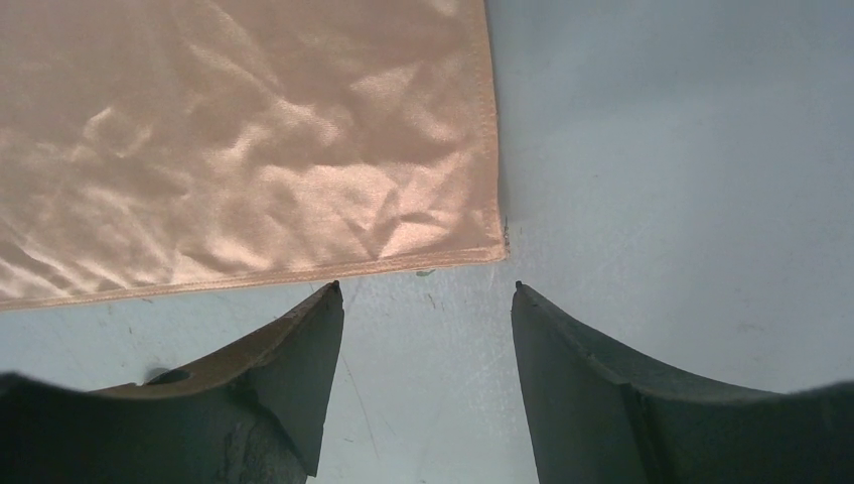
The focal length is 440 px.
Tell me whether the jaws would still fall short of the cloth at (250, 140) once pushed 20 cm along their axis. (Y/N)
N
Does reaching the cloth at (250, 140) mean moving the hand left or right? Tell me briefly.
For alignment with the cloth at (250, 140), the direction of travel is left.
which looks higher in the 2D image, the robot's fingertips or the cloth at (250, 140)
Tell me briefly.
In the 2D image, the cloth at (250, 140) appears higher than the robot's fingertips.
